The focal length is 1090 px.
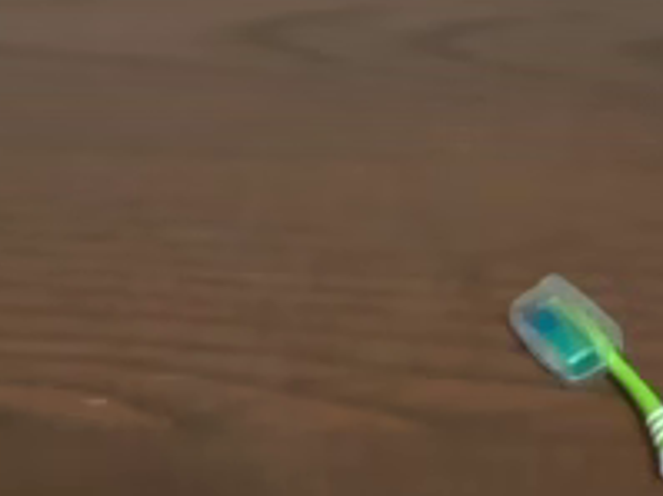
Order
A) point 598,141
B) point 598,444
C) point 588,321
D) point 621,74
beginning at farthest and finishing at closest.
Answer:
1. point 621,74
2. point 598,141
3. point 588,321
4. point 598,444

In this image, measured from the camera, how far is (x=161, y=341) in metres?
0.355

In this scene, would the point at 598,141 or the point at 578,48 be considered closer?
the point at 598,141

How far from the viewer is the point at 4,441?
0.323 meters

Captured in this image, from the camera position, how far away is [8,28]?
522 millimetres

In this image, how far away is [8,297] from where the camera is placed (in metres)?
0.372

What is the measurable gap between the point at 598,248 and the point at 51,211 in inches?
7.93

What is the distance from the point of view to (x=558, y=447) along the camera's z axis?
1.057ft

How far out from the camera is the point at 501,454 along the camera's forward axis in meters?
0.320

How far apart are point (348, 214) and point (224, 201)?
47 millimetres

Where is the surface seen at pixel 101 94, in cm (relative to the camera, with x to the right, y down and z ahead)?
(-9.8, -6.7, 47.4)

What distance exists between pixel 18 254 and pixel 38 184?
0.137ft

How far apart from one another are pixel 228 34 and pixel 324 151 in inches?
4.35

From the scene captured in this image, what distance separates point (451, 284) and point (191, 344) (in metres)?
0.091

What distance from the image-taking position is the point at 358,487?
0.310 meters

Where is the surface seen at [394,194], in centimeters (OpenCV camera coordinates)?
(2.5, -2.1, 42.1)

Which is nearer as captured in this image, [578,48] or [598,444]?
[598,444]

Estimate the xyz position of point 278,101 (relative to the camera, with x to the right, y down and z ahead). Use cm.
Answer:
(-2.3, -6.5, 47.4)

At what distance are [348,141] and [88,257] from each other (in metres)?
0.119

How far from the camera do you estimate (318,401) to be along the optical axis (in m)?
0.336

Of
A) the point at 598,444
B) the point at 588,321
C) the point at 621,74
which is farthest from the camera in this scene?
the point at 621,74

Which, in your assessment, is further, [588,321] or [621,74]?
[621,74]

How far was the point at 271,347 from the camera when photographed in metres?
0.354
